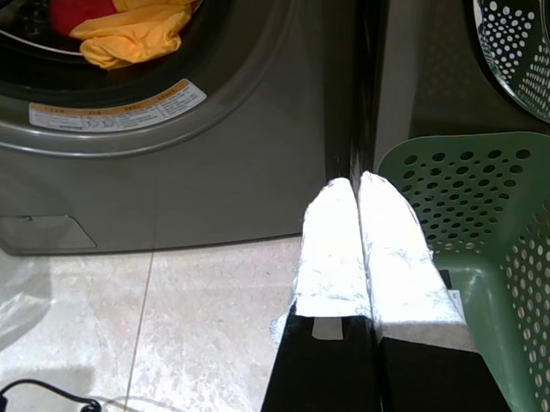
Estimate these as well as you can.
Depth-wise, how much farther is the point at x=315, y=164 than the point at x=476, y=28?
0.247 m
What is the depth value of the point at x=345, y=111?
0.661 m
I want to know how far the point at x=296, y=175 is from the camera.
0.747 m
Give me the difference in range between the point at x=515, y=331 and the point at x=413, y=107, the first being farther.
0.121 m
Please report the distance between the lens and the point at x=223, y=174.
0.735 m
